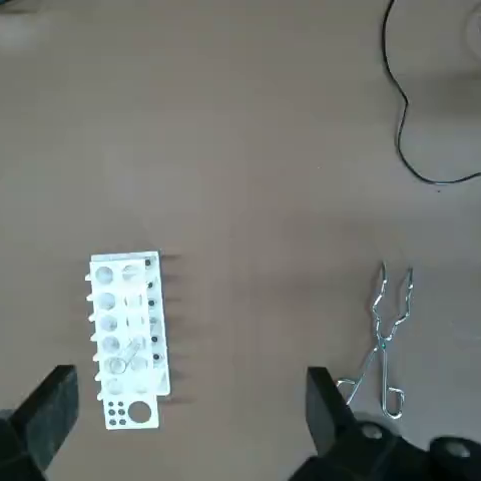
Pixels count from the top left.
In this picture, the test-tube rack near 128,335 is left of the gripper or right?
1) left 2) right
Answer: 1
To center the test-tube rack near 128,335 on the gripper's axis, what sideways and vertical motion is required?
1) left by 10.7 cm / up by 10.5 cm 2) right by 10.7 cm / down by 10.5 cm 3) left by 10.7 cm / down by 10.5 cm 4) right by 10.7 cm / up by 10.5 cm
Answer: 3
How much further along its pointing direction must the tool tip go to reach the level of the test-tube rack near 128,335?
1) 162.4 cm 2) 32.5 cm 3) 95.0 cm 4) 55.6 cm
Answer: 2
